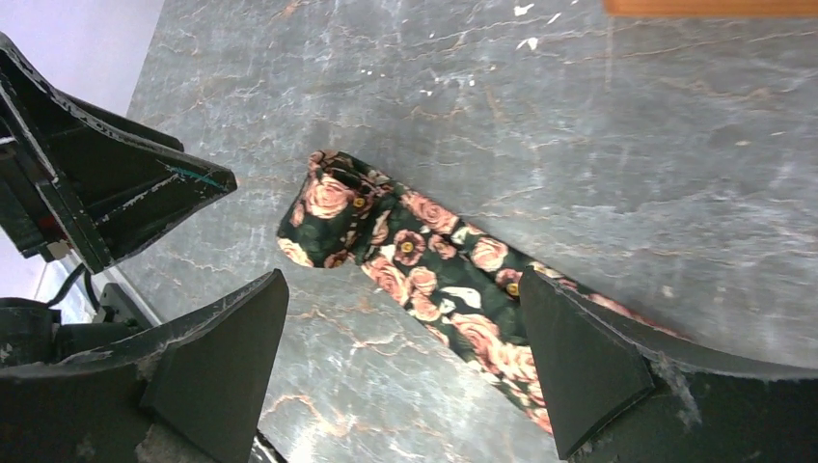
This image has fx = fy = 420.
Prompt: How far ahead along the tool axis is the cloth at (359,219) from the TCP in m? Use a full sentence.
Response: In the pointing direction, the distance still to close between the jaws and the cloth is 0.085m.

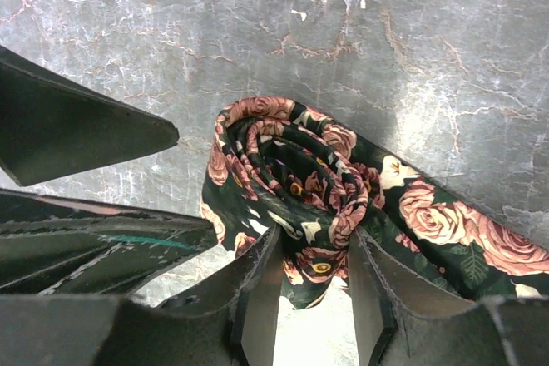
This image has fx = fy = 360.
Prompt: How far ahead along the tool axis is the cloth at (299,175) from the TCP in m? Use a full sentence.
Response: In the pointing direction, the distance still to close between the jaws and the cloth is 0.026m.

